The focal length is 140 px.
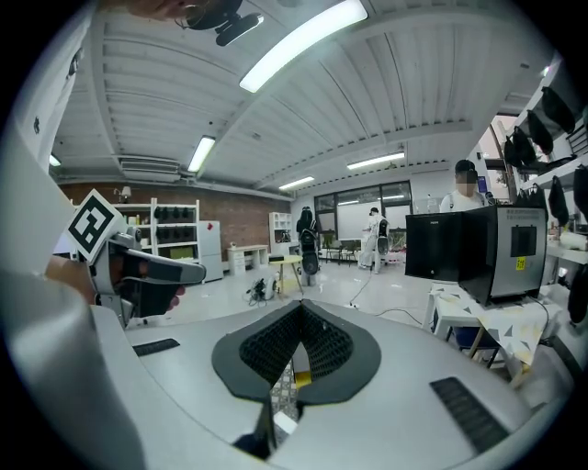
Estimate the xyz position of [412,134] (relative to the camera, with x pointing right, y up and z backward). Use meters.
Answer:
(1.989, 1.735, -1.681)

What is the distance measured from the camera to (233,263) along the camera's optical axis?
3.711 m

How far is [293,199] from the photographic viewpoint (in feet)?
18.670

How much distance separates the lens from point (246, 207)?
447.3cm

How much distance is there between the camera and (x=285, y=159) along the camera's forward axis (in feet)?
10.260

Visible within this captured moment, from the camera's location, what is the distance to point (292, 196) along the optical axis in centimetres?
575.5

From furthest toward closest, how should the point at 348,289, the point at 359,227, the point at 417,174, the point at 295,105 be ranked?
the point at 359,227, the point at 417,174, the point at 348,289, the point at 295,105

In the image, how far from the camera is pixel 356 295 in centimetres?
216.6

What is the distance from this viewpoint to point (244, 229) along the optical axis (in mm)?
4418

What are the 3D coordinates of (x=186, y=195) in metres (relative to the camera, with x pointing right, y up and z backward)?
(-3.045, 1.063, -3.112)

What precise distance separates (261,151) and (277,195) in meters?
2.367

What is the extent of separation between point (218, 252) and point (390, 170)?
539.1cm

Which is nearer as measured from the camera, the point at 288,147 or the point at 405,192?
the point at 288,147

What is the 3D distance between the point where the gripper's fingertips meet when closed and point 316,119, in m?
2.591

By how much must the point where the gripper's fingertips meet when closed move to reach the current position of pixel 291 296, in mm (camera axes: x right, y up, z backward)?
(-117, -1061, -2250)

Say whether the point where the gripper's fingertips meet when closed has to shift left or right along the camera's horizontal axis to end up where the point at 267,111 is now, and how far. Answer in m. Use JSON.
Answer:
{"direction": "left", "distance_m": 0.445}

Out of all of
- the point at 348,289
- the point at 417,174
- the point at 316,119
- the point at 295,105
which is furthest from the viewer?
the point at 417,174

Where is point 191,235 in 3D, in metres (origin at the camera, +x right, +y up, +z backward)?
(-2.515, -0.035, -2.787)

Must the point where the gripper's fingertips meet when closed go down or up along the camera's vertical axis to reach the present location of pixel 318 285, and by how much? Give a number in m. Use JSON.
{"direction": "down", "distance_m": 1.031}

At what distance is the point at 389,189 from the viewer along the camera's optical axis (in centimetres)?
375.4

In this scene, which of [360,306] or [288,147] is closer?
[360,306]

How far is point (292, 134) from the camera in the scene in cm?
221.4

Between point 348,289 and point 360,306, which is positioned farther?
point 348,289

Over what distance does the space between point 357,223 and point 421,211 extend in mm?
2003

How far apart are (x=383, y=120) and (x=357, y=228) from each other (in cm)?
333.3

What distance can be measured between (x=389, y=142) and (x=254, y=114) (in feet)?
7.648

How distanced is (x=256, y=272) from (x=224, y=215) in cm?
199.2
